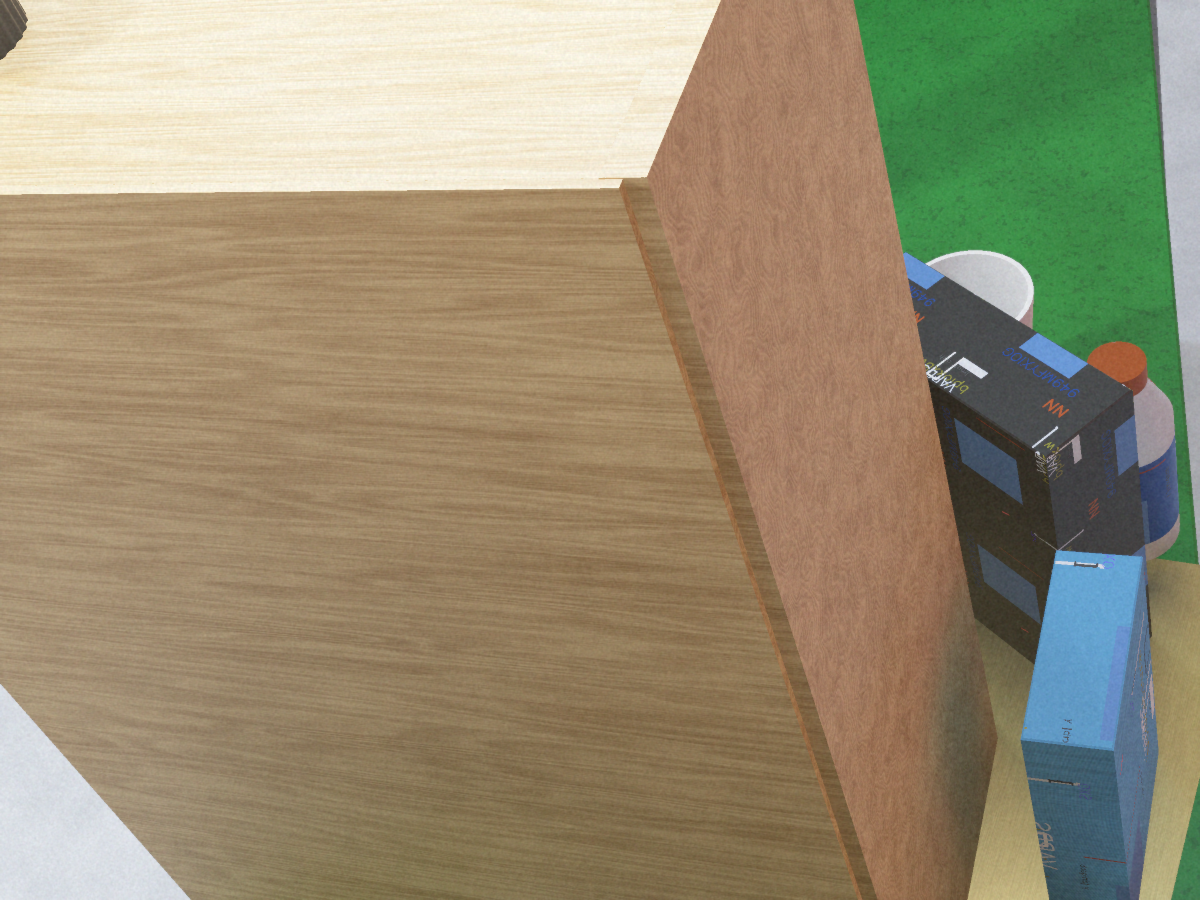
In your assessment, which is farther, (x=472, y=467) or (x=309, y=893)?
(x=309, y=893)

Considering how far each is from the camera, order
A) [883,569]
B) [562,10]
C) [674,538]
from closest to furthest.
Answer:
[562,10] → [674,538] → [883,569]

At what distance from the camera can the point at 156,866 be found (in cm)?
184.8

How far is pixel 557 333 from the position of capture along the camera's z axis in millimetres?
504

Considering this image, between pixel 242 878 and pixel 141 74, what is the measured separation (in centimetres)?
48.2

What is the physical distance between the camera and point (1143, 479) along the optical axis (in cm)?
95.5

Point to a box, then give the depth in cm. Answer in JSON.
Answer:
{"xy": [1092, 728], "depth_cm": 75.5}

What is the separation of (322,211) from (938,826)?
470 mm

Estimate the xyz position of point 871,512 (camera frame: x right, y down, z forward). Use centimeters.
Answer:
(10.4, 2.4, 68.0)

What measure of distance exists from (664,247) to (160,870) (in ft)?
5.027

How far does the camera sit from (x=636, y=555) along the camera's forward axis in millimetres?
577

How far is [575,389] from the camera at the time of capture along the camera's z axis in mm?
521

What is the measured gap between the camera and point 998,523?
905 millimetres

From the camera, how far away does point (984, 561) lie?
3.114 ft

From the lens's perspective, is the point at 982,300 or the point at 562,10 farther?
the point at 982,300

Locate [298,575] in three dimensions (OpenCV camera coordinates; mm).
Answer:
(-110, 46, 652)

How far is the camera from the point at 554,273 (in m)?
0.485

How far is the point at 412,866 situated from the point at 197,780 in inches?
4.22
